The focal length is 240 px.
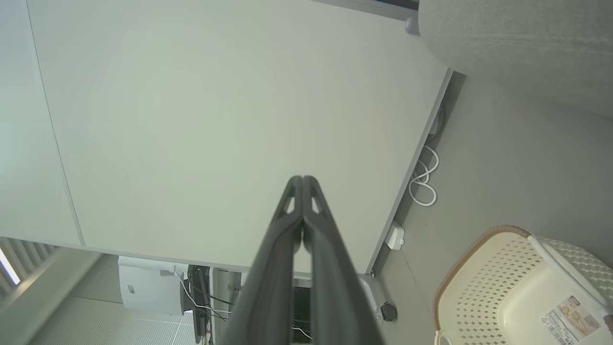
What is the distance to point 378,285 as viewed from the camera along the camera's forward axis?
1.062 m

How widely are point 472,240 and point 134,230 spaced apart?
111.8cm

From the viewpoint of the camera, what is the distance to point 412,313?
793 mm

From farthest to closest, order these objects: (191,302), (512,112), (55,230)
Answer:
(191,302), (55,230), (512,112)

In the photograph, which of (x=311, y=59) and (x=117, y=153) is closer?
(x=311, y=59)

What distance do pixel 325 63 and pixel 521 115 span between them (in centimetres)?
48.2

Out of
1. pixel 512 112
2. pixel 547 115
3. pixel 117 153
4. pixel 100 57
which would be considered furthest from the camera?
pixel 117 153

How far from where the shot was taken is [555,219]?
41.2 cm

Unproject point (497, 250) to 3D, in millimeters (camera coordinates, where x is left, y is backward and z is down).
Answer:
(-342, -403, 142)

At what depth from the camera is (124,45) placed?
1.960ft

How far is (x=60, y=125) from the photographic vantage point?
0.681 metres

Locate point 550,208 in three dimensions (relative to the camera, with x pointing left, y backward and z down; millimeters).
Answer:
(-468, -425, 73)

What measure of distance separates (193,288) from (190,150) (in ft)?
2.333

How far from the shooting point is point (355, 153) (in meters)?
0.766

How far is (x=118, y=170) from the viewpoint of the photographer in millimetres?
759

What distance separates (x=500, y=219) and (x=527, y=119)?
231mm

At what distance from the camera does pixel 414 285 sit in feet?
2.630

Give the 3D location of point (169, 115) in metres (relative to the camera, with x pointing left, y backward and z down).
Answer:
(0.402, -0.687, -0.162)

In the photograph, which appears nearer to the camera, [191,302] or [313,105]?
[313,105]

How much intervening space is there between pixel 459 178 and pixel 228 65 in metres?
0.726

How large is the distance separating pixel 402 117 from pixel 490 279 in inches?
18.51

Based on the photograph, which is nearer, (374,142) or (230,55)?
(230,55)

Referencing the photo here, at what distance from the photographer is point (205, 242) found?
0.911 meters
